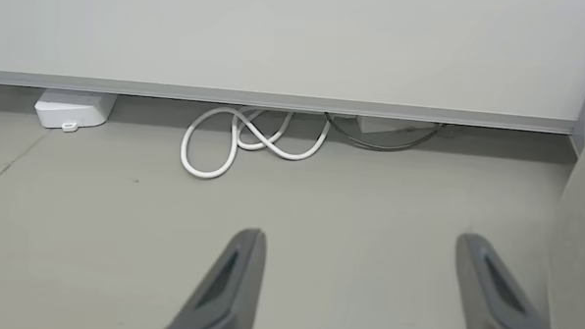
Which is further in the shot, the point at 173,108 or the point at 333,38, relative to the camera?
the point at 173,108

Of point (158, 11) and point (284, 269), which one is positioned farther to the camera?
point (158, 11)

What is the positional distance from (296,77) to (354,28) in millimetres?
98

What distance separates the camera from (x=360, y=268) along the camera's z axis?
50.7cm

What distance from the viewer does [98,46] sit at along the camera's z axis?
67.2 cm

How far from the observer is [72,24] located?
26.05 inches

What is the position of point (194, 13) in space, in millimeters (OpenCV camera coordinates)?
(-112, -175, 608)

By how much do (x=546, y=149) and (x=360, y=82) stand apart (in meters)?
0.283

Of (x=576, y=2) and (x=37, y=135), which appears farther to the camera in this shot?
(x=37, y=135)

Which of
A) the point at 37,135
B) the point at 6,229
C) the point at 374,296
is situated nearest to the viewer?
the point at 374,296

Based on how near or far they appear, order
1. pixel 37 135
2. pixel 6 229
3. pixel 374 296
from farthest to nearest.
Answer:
pixel 37 135
pixel 6 229
pixel 374 296

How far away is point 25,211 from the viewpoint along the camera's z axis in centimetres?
62.0

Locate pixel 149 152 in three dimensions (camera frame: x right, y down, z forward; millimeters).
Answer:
(-194, -14, 700)

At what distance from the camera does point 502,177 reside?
606mm

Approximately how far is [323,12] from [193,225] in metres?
0.285

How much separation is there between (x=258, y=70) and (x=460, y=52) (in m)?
0.248

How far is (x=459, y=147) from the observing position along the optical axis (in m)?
0.661

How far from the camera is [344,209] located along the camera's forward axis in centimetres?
58.2

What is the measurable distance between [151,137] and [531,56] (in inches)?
20.29

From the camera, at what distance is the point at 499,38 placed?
528 millimetres

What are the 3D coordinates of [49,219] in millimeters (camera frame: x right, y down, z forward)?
(-285, 67, 605)

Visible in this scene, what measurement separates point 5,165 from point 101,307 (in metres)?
0.311

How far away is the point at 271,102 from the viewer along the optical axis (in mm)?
657
